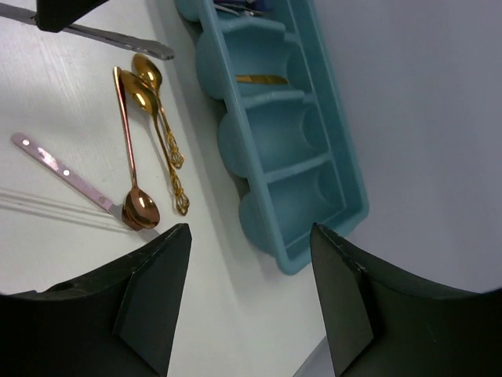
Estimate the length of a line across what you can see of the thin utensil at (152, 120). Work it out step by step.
Physical size ≈ 18.8 cm
Edges: (132, 73), (188, 206)
Apparent size = √((188 − 132)² + (206 − 73)²) = 144 px
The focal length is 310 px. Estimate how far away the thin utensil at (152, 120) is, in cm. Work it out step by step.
Distance = focal length × physical size ÷ apparent size = 310 × 18.8 ÷ 144 = 40.5 cm
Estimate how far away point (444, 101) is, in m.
0.525
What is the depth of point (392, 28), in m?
0.546
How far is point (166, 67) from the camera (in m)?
0.441
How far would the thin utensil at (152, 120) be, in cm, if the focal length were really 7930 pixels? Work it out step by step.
Distance = focal length × physical size ÷ apparent size = 7930 × 18.8 ÷ 144 = 1035.3 cm
